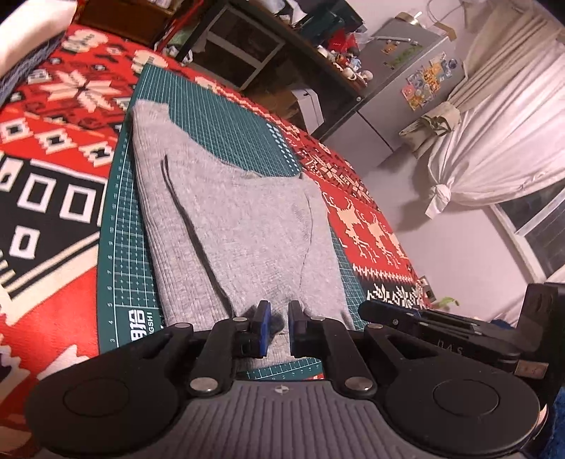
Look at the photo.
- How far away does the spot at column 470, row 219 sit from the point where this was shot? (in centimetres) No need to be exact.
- Around 133 centimetres.
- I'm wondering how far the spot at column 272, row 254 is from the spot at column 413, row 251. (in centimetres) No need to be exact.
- Somewhere around 160 centimetres.
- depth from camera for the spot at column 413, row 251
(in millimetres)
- Its depth is about 1564 millimetres.
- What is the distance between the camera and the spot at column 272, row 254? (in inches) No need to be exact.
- 9 inches from the camera.
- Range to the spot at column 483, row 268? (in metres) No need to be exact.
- Approximately 1.24 metres.
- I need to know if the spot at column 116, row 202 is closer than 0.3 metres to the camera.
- Yes
